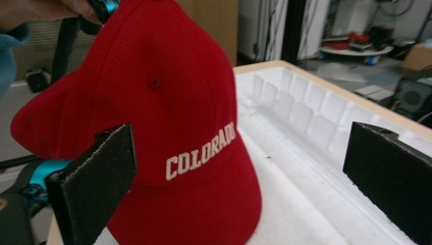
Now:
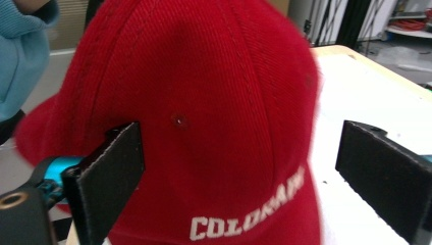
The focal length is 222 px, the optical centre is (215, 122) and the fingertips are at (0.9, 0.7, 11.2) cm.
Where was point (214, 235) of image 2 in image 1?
[183, 170]
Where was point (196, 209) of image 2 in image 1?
[168, 153]
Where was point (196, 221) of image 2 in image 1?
[169, 161]
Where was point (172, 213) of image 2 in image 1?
[151, 163]
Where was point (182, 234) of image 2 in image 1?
[161, 177]
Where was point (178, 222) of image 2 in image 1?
[157, 167]
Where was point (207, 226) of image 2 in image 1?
[177, 163]
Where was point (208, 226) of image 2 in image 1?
[178, 163]
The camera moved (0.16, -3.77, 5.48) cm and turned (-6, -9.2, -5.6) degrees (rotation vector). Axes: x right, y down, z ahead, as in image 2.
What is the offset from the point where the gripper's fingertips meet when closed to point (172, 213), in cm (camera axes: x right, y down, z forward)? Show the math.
Match in image 1: (151, 163)
Lens distortion: small
Corrected for the turn = (151, 163) rotated by (6, 9.2, 5.6) degrees = (186, 134)
Parallax in y = 134 − 213 = -79 px
Pixels from centre = 134 − 122 = 12 px
Depth = (focal length × move down − pixels from centre × move ahead) / parallax = (222 × (-3.77) − 12 × 5.48) / (-79) = (-836.94 − 65.76) / (-79) = -902.7 / (-79) = 11.4 cm
Right of the camera = (x − centre x) × depth / focal length = (172 − 215) × 11.4 / 222 = -2.2 cm
Down from the camera = (y − centre y) × depth / focal length = (213 − 122) × 11.4 / 222 = 4.7 cm
Offset = (right, down, depth) − fingertips = (-2.2, 4.7, 11.4) − (0.9, 0.7, 11.2) = (-3.1, 4.0, 0.2) cm
If I closed now, would that point be between the fingertips? no
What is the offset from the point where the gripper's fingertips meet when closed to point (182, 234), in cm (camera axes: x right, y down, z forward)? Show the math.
Match in image 1: (161, 177)
Lens distortion: small
Corrected for the turn = (161, 177) rotated by (6, 9.2, 5.6) degrees = (195, 148)
Parallax in y = 148 − 234 = -86 px
Pixels from centre = 148 − 122 = 26 px
Depth = (focal length × move down − pixels from centre × move ahead) / parallax = (222 × (-3.77) − 26 × 5.48) / (-86) = (-836.94 − 142.48) / (-86) = -979.42 / (-86) = 11.4 cm
Right of the camera = (x − centre x) × depth / focal length = (182 − 215) × 11.4 / 222 = -1.7 cm
Down from the camera = (y − centre y) × depth / focal length = (234 − 122) × 11.4 / 222 = 5.8 cm
Offset = (right, down, depth) − fingertips = (-1.7, 5.8, 11.4) − (0.9, 0.7, 11.2) = (-2.6, 5.1, 0.2) cm
If I closed now, would that point be between the fingertips? no
